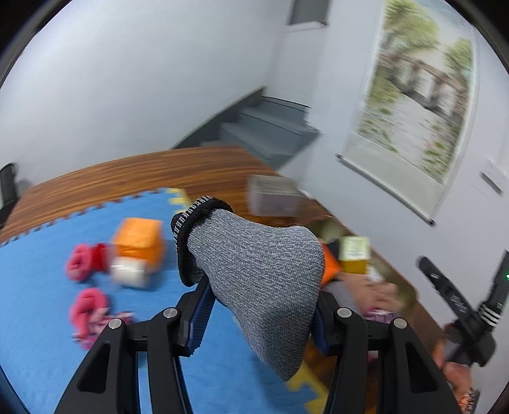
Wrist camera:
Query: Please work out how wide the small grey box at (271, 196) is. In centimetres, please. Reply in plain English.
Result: The estimated width of the small grey box at (271, 196) is 12.6 centimetres.
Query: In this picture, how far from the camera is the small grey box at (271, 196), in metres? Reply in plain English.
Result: In this image, the depth of the small grey box at (271, 196) is roughly 0.403 metres.
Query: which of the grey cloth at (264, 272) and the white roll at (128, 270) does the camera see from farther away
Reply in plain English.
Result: For the grey cloth at (264, 272) versus the white roll at (128, 270), the deeper object is the white roll.
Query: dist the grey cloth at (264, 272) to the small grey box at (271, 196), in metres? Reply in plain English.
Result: The distance separating the grey cloth at (264, 272) and the small grey box at (271, 196) is roughly 0.332 metres.
